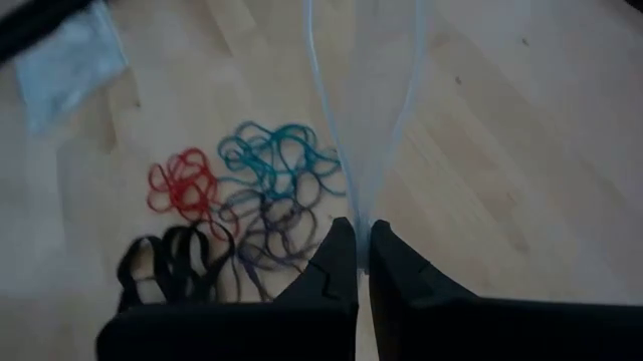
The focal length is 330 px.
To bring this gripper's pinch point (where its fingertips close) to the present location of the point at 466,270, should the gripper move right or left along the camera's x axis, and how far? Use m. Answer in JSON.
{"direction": "right", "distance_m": 0.098}

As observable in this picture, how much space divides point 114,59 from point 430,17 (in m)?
0.410

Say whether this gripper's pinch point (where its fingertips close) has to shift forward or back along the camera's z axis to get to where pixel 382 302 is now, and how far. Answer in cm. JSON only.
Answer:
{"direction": "back", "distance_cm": 3.5}

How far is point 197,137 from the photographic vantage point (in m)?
0.357

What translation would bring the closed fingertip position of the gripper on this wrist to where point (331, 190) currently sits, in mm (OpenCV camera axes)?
(-5, -11, 188)

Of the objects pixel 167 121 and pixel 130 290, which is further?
pixel 167 121

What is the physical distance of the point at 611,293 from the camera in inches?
8.67

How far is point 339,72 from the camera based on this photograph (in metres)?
0.341

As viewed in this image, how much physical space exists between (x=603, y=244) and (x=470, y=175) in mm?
101

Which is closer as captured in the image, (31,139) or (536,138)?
(536,138)

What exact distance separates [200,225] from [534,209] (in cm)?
29.1

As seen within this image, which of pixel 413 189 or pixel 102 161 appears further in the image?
pixel 102 161

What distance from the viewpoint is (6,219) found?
1.265 ft

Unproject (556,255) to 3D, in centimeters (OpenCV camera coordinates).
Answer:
(16.9, 5.4, 23.6)

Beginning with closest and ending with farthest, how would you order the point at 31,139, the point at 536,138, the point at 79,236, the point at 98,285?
the point at 536,138, the point at 98,285, the point at 79,236, the point at 31,139

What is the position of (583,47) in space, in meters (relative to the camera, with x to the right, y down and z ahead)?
(0.230, -0.119, 0.286)

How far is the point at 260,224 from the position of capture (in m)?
0.301

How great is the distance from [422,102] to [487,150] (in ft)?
0.241

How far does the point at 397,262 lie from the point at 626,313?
4.2cm

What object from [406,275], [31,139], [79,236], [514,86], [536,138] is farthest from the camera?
[31,139]

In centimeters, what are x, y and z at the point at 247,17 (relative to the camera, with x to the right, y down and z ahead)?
(-9.6, -20.6, 40.6)

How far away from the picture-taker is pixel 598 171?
24.8 cm

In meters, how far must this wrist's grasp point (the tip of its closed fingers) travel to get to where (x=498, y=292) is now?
0.184

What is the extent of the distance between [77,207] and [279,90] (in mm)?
264

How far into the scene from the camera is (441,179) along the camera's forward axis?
0.905 ft

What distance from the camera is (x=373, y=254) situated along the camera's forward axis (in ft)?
0.265

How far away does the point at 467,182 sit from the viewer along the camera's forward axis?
0.885 feet
